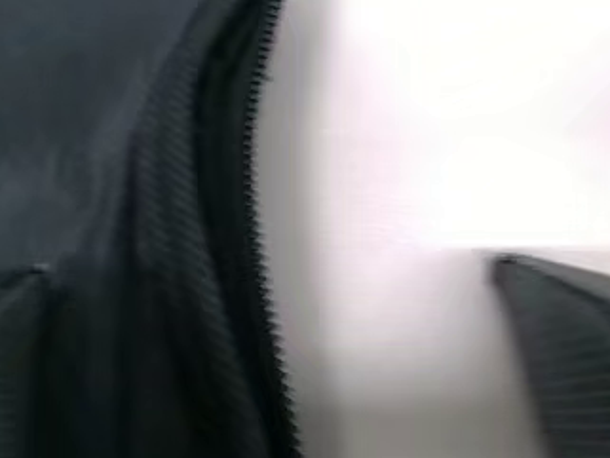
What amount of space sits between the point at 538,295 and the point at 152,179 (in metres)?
0.050

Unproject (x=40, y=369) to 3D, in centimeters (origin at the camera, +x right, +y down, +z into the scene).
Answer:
(-3.4, 1.8, 9.4)

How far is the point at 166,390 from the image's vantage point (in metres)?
0.092

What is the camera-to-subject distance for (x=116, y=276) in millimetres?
97

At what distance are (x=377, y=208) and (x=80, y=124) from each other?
4.5 centimetres

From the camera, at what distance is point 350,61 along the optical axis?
0.122 meters

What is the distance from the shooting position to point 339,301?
110mm

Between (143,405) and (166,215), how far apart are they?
0.079 feet

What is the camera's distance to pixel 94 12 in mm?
114

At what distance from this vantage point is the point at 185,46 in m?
0.105

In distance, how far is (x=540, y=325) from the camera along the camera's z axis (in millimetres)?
96

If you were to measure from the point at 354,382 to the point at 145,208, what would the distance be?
3.8cm

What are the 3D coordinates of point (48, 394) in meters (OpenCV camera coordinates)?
(-0.033, 0.021, 0.094)

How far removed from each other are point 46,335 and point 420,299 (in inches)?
2.03

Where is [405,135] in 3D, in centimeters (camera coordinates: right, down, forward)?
(1.5, -1.4, 11.7)

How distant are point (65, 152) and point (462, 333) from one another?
0.062m

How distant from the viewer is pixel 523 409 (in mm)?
105

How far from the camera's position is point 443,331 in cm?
10.8
